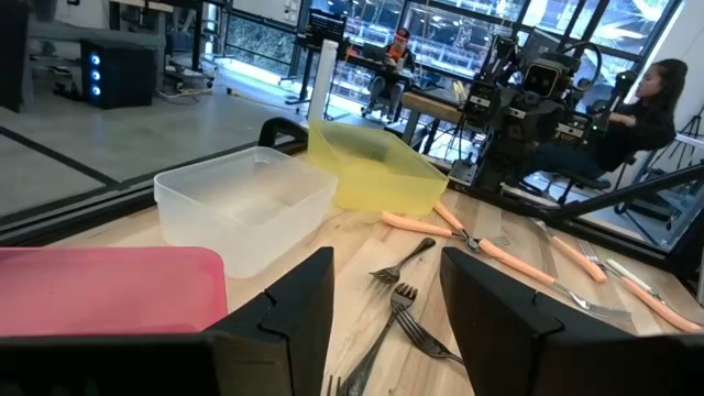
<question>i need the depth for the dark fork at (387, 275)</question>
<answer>It's 16.0 inches away.</answer>
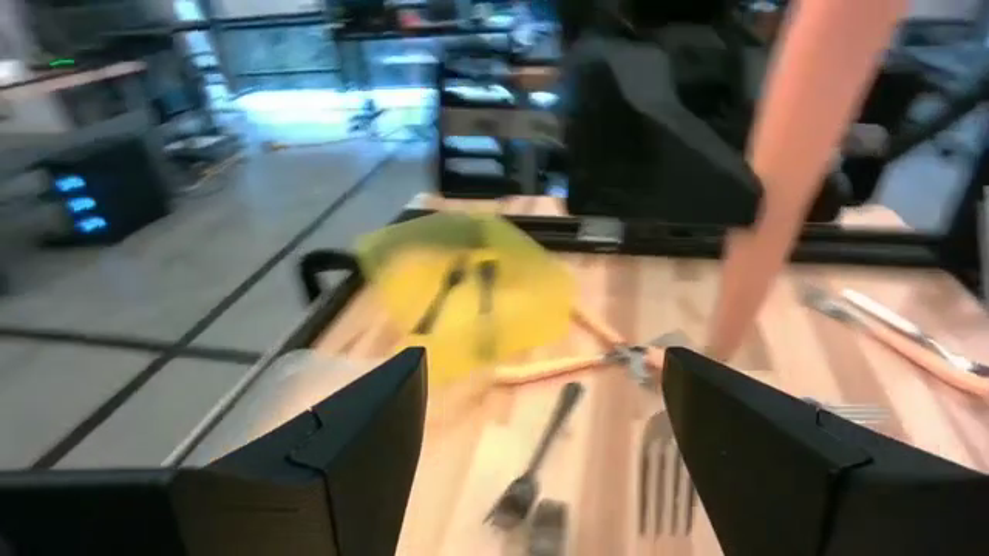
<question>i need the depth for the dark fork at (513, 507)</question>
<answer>It's 15.1 inches away.</answer>
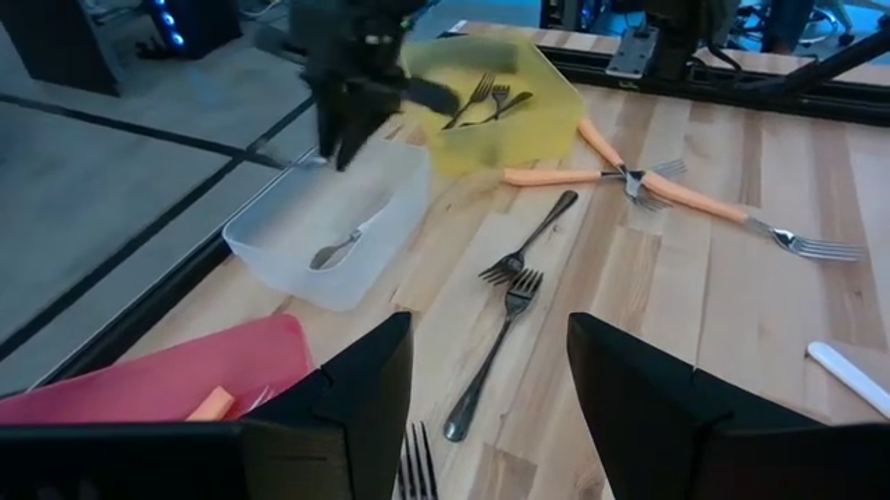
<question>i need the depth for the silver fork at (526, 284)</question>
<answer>It's 16.3 inches away.</answer>
